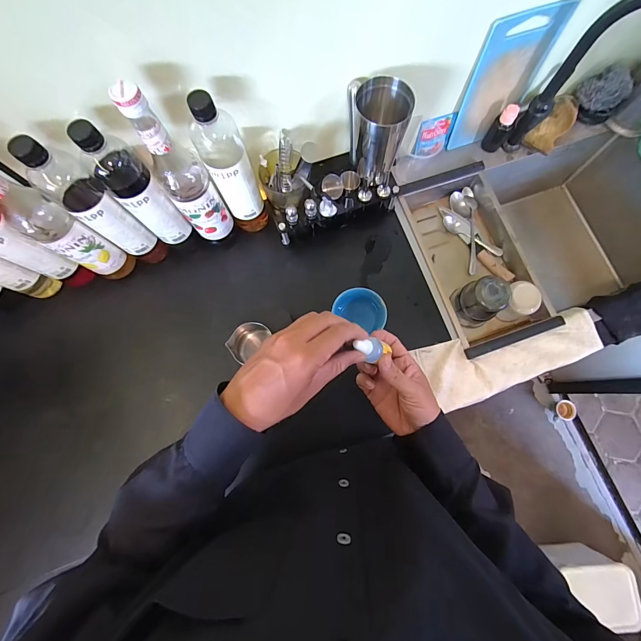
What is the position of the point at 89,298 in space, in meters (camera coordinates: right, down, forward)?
(-0.440, -0.043, 0.650)

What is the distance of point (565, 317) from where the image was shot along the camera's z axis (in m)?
0.598

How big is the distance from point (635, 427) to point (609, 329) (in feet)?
4.865

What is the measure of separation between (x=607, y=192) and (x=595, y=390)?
90.7cm

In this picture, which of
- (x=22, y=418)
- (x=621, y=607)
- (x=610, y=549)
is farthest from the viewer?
(x=610, y=549)

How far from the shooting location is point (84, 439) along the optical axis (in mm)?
603

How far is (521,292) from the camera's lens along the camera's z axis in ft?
1.902

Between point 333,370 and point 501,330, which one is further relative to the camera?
point 501,330

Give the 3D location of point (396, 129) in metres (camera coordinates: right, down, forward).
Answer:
(0.116, -0.286, 0.467)

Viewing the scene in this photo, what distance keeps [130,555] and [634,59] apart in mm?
1100

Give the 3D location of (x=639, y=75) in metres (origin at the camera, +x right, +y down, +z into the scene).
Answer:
(0.648, -0.496, 0.594)

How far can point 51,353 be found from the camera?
64.0 centimetres

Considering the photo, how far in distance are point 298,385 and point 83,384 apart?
20.86 inches

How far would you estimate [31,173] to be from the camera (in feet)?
1.406

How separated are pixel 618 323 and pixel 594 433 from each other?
1.363m

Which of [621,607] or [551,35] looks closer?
[551,35]

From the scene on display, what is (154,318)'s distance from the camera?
2.161 ft

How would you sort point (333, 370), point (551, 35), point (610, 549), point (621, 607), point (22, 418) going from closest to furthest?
point (333, 370) → point (551, 35) → point (22, 418) → point (621, 607) → point (610, 549)

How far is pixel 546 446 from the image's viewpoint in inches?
57.33

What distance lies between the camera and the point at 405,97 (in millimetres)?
451

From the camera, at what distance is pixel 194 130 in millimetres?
439

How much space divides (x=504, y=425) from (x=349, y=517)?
142.9cm

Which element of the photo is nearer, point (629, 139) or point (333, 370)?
point (333, 370)
